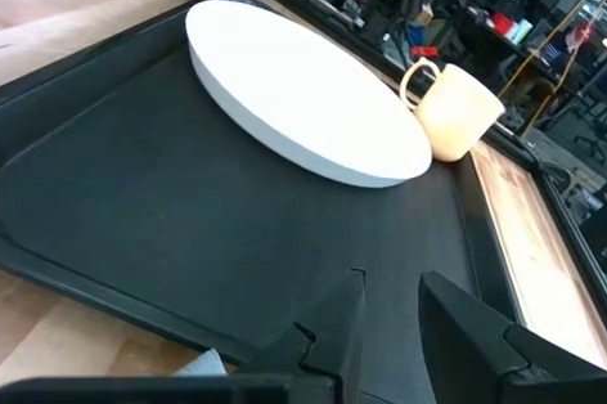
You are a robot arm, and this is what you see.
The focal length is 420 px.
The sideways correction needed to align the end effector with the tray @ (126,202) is 135 millimeters left.
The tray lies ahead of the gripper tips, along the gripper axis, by 115 millimeters.
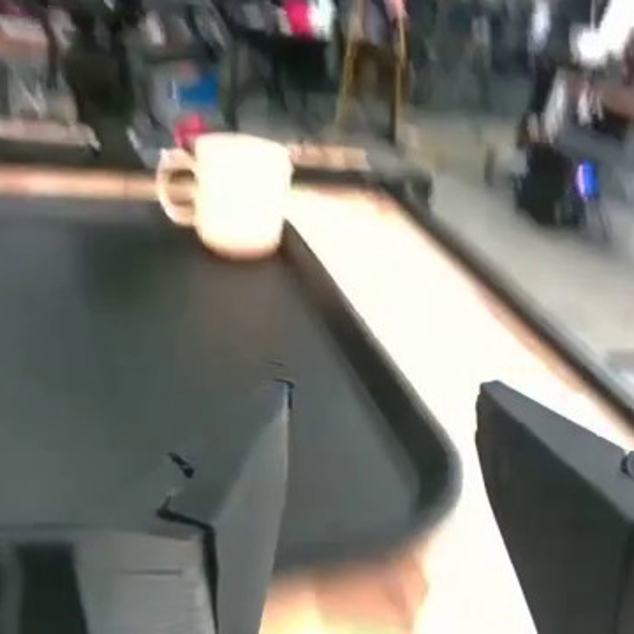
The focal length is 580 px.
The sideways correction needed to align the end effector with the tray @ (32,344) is 216 millimeters left.
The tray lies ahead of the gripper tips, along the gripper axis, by 255 millimeters.
